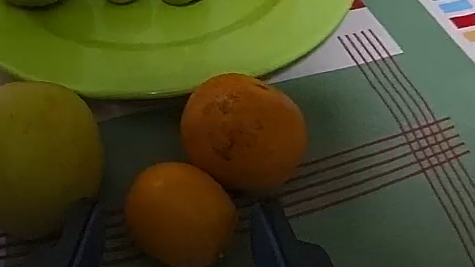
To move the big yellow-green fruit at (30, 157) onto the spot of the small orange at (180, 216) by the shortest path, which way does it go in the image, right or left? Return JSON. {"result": "right"}
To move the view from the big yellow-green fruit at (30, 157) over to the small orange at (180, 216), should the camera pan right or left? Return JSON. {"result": "right"}
